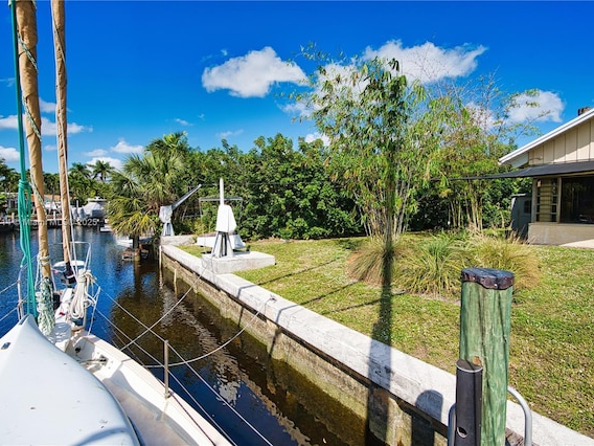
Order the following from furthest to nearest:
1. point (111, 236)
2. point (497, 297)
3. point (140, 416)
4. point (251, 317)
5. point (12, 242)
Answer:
point (111, 236)
point (12, 242)
point (251, 317)
point (140, 416)
point (497, 297)

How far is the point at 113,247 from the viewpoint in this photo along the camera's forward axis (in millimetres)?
20165

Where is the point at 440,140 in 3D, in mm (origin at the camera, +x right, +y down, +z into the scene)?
(3656, -2087, 8580)

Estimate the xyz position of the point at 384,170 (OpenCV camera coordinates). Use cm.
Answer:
(195, -118, 753)

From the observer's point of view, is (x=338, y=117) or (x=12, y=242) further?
(x=12, y=242)

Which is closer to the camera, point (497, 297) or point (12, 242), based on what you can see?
point (497, 297)

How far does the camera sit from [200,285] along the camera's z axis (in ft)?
32.0

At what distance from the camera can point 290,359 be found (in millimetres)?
5114

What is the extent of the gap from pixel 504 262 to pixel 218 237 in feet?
22.1

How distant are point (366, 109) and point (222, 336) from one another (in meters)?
6.10

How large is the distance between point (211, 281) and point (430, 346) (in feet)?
19.1

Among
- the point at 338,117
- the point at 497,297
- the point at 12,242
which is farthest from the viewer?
the point at 12,242

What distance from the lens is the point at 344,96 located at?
864 cm

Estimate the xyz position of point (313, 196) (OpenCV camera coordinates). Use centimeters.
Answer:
(72, -117, 1481)

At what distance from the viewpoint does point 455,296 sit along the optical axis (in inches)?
230

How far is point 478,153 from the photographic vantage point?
11.3 meters

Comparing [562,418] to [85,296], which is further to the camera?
[85,296]

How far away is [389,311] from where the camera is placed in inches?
210

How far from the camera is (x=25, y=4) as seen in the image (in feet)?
10.3

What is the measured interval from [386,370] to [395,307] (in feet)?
7.11

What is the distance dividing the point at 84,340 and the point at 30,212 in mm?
1577

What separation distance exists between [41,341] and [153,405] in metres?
1.04

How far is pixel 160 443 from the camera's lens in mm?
2467
